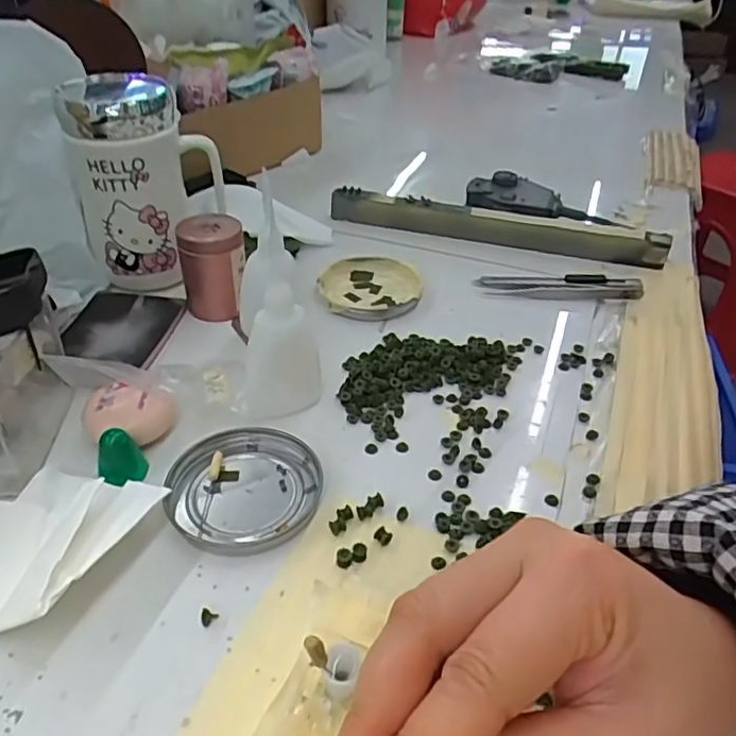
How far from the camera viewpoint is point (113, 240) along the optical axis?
45.4 centimetres

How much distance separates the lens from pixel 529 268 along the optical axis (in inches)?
20.90

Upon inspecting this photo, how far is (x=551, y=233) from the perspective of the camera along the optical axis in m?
0.536

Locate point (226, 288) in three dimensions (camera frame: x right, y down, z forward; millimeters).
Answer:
(-100, -56, 448)

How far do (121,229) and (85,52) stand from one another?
12.8 centimetres

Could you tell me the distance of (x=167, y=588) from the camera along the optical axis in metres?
0.287

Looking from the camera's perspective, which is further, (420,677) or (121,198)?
(121,198)

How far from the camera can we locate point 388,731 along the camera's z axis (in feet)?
0.499

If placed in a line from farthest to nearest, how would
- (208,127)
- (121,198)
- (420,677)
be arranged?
(208,127) → (121,198) → (420,677)

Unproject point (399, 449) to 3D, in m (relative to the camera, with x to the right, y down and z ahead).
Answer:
(0.018, 0.047, 0.361)

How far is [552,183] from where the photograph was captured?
129.7cm

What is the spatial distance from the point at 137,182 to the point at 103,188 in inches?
0.92

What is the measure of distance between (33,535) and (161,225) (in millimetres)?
239

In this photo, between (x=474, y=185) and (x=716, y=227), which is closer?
(x=474, y=185)

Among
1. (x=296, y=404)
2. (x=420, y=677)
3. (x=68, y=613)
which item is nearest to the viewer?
(x=420, y=677)

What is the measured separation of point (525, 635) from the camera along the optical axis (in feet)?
0.498

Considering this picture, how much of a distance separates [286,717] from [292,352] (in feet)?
0.641

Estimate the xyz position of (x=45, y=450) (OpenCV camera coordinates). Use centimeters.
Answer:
(-18.4, 4.7, 36.1)

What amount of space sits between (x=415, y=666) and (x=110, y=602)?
0.583 feet

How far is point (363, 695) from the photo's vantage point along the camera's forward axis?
0.516 feet

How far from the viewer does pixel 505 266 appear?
533 mm

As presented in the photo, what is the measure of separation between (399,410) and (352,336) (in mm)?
84

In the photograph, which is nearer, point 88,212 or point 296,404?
point 296,404
